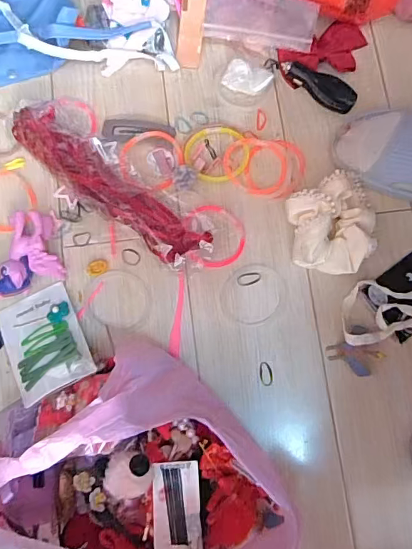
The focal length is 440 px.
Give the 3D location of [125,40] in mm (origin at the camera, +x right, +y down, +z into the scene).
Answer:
(-94, -271, 509)

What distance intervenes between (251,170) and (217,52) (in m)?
0.16

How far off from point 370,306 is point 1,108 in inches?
18.48

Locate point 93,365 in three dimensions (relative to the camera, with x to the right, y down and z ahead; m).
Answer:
(-0.106, 0.086, 0.413)

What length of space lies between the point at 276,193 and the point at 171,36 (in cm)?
23.3

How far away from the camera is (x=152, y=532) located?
354mm

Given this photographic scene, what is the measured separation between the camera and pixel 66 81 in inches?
20.20

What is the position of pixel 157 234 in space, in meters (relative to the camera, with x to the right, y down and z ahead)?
(-0.048, -0.040, 0.440)

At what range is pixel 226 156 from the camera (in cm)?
49.1

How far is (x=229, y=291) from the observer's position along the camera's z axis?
46.9cm

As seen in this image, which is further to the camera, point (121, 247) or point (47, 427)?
point (121, 247)

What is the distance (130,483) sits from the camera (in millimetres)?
337

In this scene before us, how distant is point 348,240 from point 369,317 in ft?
0.28

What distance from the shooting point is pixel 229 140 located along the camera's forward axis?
0.50m

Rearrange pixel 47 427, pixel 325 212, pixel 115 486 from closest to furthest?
pixel 115 486 → pixel 47 427 → pixel 325 212

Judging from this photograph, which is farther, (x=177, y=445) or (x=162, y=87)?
(x=162, y=87)

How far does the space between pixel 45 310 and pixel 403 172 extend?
1.315ft

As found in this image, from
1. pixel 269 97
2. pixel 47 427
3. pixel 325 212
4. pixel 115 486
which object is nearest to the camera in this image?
pixel 115 486

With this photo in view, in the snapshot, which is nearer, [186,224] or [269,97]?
[186,224]

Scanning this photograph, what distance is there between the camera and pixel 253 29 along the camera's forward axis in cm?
50.6

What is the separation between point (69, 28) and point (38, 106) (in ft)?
0.31

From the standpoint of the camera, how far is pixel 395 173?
468 mm

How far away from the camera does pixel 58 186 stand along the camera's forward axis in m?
0.48
